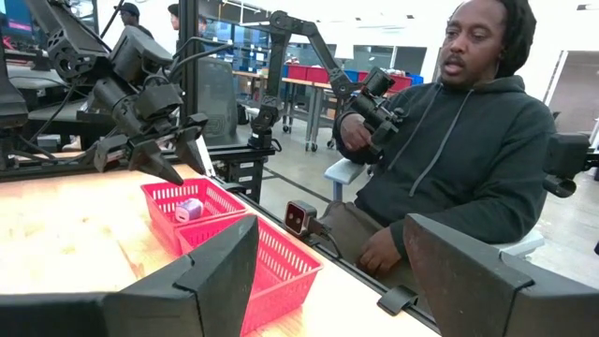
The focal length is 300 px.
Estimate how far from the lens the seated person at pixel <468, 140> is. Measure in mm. about 571mm
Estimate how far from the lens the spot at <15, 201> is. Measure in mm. about 493mm
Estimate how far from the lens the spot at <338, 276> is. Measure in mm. about 414mm
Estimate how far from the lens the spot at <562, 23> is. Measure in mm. about 3254mm
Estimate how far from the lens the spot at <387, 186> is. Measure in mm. about 682mm
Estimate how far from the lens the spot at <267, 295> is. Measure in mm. about 296mm
